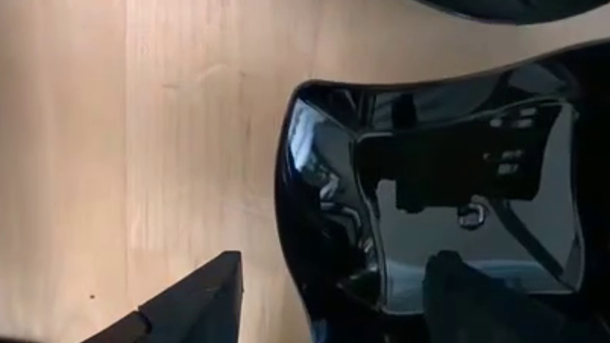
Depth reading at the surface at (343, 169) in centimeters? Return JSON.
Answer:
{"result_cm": 12.3}
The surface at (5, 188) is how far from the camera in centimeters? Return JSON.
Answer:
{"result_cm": 13.6}
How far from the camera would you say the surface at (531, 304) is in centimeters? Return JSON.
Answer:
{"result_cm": 7.9}
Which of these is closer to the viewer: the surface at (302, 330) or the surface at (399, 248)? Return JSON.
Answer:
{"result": "surface at (399, 248)"}
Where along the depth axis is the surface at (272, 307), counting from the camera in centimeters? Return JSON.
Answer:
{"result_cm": 14.5}
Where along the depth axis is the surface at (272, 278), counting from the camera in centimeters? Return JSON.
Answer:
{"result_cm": 14.2}
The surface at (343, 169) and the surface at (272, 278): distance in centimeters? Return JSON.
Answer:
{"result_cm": 4.2}
